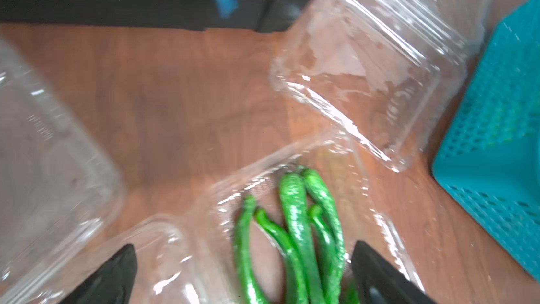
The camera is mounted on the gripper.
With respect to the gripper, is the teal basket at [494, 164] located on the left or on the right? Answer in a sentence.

Measured against the claw, the teal basket lies right.

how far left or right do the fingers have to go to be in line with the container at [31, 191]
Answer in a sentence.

The sideways correction needed to align the end effector with the container at [31, 191] is 16 centimeters left.

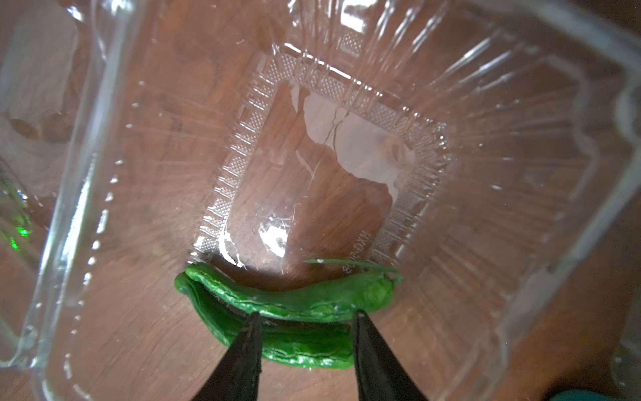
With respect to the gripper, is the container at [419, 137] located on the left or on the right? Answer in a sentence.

Measured against the claw, the container at [419, 137] lies right.

